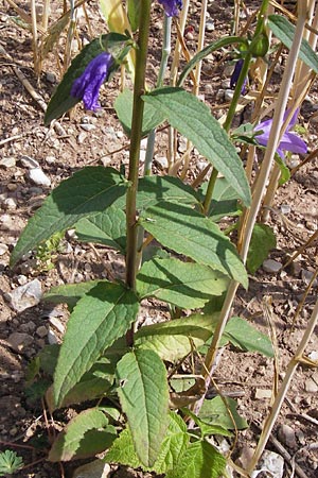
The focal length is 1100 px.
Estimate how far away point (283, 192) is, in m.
0.844
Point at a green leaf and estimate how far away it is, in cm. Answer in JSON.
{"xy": [92, 333], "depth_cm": 54.7}
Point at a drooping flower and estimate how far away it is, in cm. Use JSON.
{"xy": [92, 81], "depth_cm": 49.4}
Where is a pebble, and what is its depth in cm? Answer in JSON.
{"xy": [25, 295], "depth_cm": 73.6}
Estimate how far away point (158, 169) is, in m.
0.849
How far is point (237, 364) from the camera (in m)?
0.716
